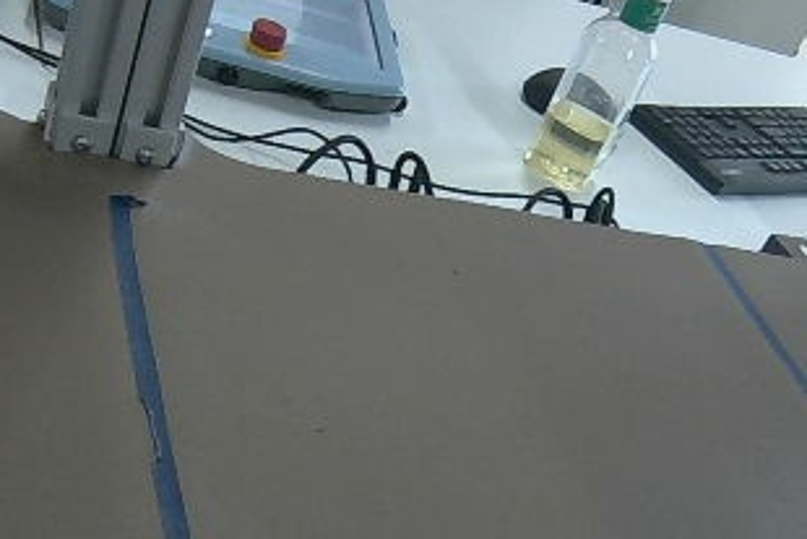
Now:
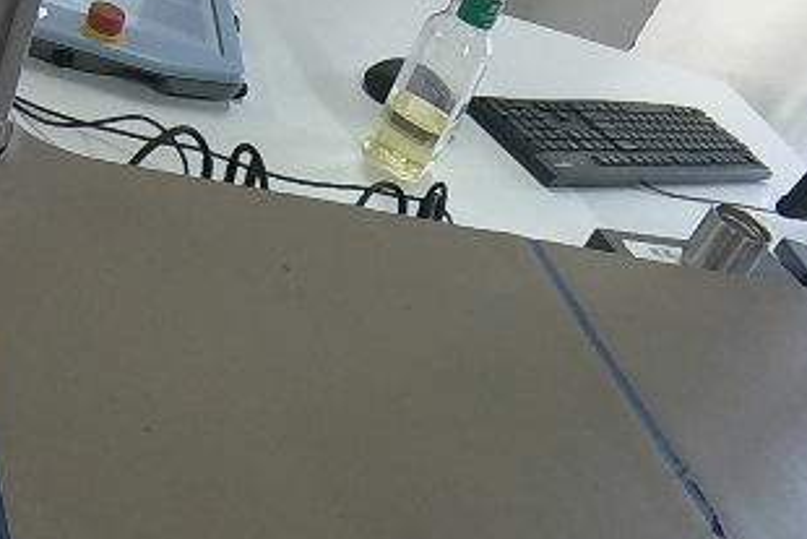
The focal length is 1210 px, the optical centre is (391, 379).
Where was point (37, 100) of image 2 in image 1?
[203, 116]
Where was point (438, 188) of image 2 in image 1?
[605, 194]
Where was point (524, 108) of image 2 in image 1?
[688, 115]
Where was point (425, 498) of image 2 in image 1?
[606, 504]
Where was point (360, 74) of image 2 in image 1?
[519, 85]
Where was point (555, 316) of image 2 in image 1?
[735, 320]
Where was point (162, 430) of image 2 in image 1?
[337, 431]
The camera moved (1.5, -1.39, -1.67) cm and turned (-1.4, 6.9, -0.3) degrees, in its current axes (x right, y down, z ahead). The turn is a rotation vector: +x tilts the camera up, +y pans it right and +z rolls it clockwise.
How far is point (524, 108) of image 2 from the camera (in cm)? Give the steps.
Same point in image 1: (688, 115)
Lens distortion: small
Without the rotation = (688, 115) rotated by (1.4, -6.9, 0.3) degrees = (540, 91)
Disparity in y = 91 - 108 = -17 px
Pixels from centre = 91 - 379 = -288 px
Depth = (focal length * move down - pixels from centre * move ahead) / disparity = (1210 * (-1.39) - (-288) * (-1.67)) / (-17) = (-1681.9 - 480.96) / (-17) = -2162.86 / (-17) = 127.2 cm
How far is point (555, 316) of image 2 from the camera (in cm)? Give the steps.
Same point in image 1: (735, 320)
Lens distortion: small
Without the rotation = (735, 320) rotated by (1.4, -6.9, 0.3) degrees = (583, 294)
Disparity in x = 583 - 555 = 28 px
Pixels from centre = 583 - 391 = 192 px
Depth = (focal length * move right - pixels from centre * move ahead) / disparity = (1210 * 1.5 - 192 * (-1.67)) / 28 = (1815 - (-320.64)) / 28 = 2135.64 / 28 = 76.3 cm
